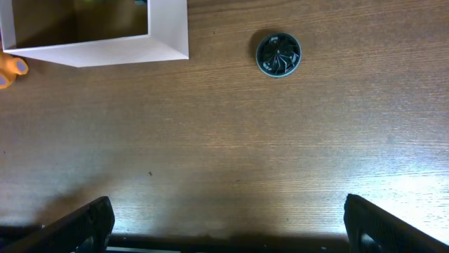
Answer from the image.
The separation between the fingertips and the orange toy measures forty-four centimetres.
